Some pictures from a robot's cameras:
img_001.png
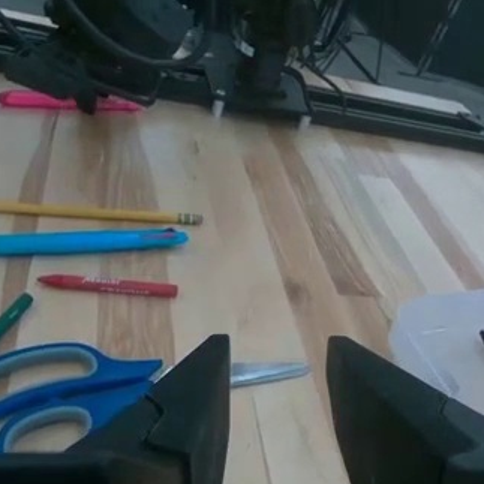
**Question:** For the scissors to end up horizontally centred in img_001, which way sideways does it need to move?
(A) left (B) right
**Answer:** B

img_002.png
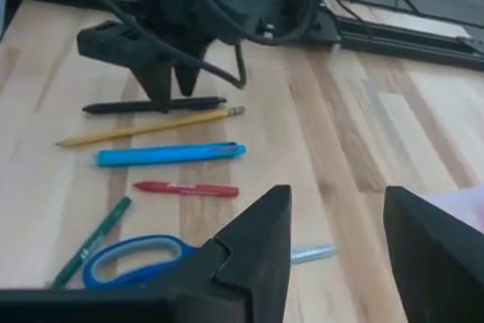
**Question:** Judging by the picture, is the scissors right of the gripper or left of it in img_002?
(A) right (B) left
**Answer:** B

